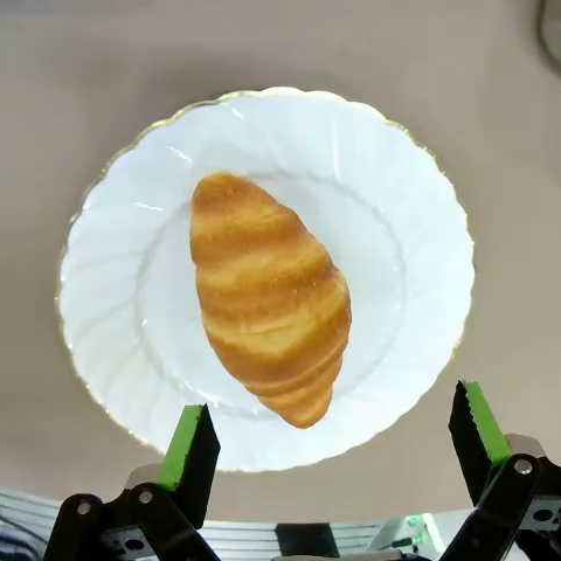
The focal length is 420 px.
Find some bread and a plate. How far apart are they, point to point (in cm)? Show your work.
Bread: pixel (268, 299), depth ≈ 17.4 cm
Plate: pixel (414, 209), depth ≈ 20.7 cm
Difference in the image plane ≈ 8.4 cm
Depth difference = 20.7 − 17.4 = 3.3 cm
Distance = √(difference in the image plane² + depth difference²) = √(8.4² + 3.3²) = 9.0 cm
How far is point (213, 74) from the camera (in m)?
0.17
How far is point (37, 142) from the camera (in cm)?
16.6
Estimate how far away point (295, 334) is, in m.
0.18
